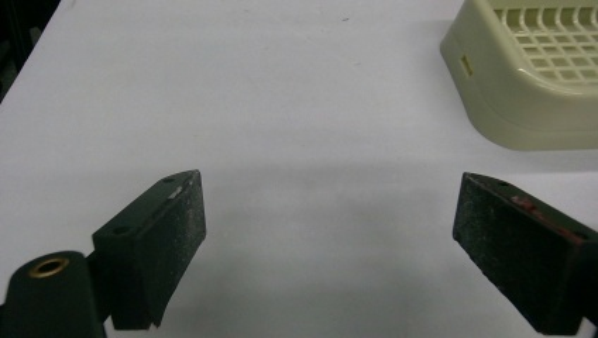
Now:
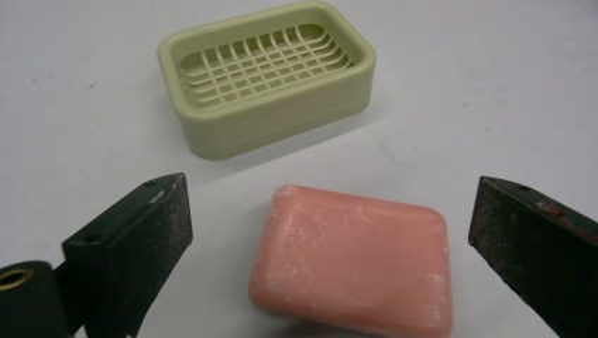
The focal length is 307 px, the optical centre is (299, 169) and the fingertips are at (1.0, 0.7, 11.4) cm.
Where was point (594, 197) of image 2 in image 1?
out of view
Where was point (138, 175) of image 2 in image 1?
[411, 136]
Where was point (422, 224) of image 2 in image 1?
out of view
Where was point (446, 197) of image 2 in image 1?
out of view
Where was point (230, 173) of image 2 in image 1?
[531, 171]
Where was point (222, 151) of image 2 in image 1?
[530, 140]
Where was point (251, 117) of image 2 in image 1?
out of view
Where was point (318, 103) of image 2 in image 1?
out of view
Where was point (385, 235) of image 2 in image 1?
out of view
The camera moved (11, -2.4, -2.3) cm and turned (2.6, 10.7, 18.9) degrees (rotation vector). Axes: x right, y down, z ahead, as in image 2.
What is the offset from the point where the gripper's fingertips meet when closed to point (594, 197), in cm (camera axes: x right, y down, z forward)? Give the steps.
In image 1: out of view, so can't triangulate
Estimated depth ~ 16.5 cm
Right of the camera ~ 16.0 cm
Down from the camera ~ 1.6 cm
Offset = (right, down, depth) - fingertips = (16.0, 1.6, 16.5) - (1.0, 0.7, 11.4) = (15.0, 0.9, 5.1) cm
Between the fingers? no
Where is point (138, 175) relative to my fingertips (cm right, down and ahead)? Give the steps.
In image 1: (411, 136)
Lens distortion: small
Corrected for the turn = (411, 136) rotated by (-2.6, -10.7, -18.9) degrees = (337, 127)
Shift in x = 337 - 138 = 199 px
Pixels from centre = 337 - 299 = 38 px
Depth = (focal length * move right - pixels from centre * move ahead) / shift = (307 * 11 - 38 * (-2.3)) / 199 = (3377 - (-87.4)) / 199 = 3464.4 / 199 = 17.4 cm
Right of the camera = (x - centre x) * depth / focal length = (138 - 299) * 17.4 / 307 = -9.1 cm
Down from the camera = (y - centre y) * depth / focal length = (175 - 169) * 17.4 / 307 = 0.3 cm
Offset = (right, down, depth) - fingertips = (-9.1, 0.3, 17.4) - (1.0, 0.7, 11.4) = (-10.1, -0.4, 6.0) cm
Between the fingers? no
